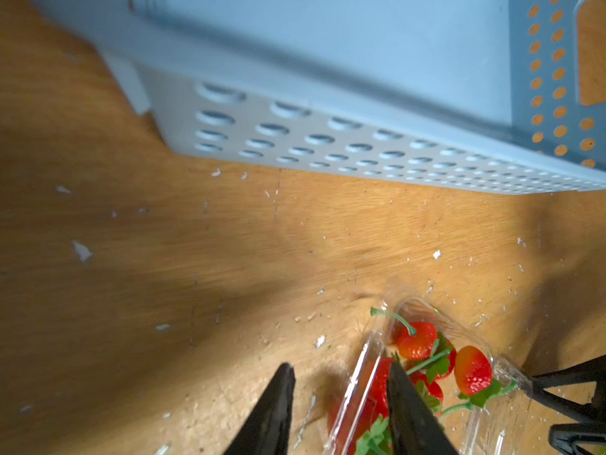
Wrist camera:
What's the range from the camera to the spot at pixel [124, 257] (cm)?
10.7 cm.
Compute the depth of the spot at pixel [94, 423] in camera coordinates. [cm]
10.3 cm.
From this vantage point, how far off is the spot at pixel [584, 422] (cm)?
18.9 cm.
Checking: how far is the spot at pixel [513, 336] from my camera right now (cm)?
22.3 cm.
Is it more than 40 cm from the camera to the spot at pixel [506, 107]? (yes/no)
No.
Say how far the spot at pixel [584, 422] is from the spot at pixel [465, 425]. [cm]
10.5 cm.
